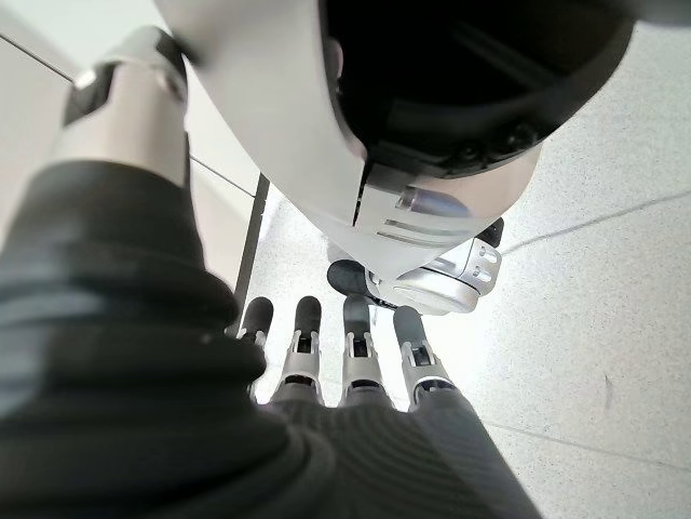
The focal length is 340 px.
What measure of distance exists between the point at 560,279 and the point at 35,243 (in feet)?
2.028

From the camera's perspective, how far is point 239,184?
50.7 cm

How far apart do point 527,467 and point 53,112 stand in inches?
26.93

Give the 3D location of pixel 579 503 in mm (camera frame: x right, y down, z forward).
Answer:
(357, 360, 475)

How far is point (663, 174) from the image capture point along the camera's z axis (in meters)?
0.519

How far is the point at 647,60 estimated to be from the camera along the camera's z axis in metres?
0.549

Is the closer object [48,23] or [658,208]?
[48,23]

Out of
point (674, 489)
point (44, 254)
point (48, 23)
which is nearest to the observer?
point (44, 254)

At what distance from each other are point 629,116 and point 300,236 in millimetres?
555

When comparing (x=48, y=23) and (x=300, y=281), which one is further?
(x=300, y=281)

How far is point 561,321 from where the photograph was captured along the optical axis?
1.669 ft

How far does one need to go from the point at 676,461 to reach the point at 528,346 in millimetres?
232

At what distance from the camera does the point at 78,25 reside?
0.256 meters

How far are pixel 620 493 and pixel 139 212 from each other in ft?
2.282

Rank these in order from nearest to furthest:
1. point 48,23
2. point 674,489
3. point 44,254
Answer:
point 44,254 → point 48,23 → point 674,489

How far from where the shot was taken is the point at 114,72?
7.1 centimetres

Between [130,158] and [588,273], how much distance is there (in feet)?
2.064

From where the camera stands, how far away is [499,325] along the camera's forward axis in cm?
51.9

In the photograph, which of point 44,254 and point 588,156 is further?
point 588,156

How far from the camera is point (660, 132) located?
0.530 meters

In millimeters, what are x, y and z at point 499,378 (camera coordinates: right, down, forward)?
(265, 203, 511)

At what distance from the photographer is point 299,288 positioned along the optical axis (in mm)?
567

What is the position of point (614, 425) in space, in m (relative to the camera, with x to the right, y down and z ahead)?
(0.411, 0.256, 0.482)
